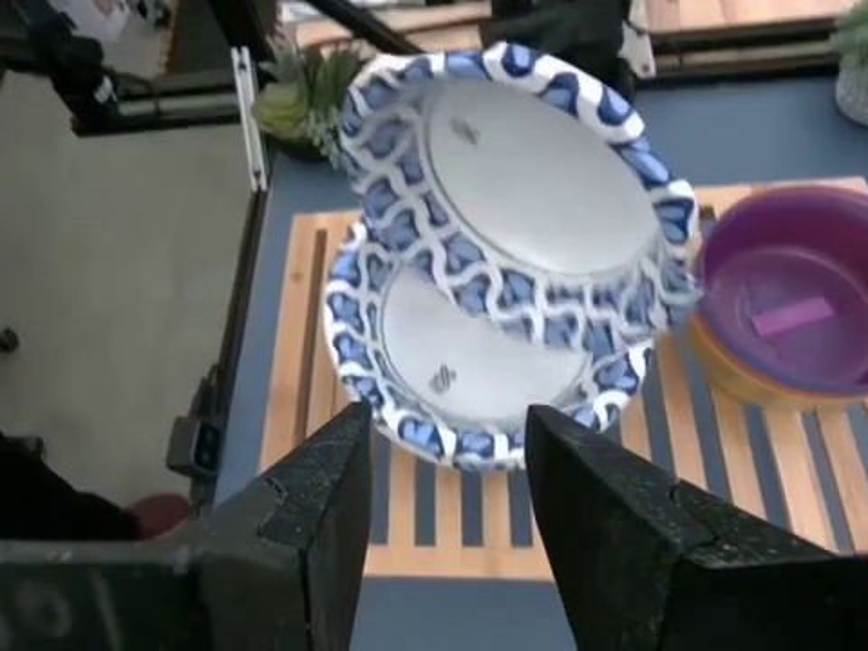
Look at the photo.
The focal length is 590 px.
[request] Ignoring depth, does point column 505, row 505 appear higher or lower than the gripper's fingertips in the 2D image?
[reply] lower
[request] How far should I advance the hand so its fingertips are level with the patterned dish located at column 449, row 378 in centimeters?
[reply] 22 centimetres
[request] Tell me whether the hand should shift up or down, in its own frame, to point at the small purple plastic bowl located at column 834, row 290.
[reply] down
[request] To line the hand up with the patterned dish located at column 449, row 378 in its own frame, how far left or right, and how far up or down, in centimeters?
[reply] 2 centimetres to the right and 10 centimetres down
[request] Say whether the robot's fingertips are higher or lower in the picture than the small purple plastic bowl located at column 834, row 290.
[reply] lower
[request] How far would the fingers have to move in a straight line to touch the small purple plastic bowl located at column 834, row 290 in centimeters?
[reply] 32 centimetres
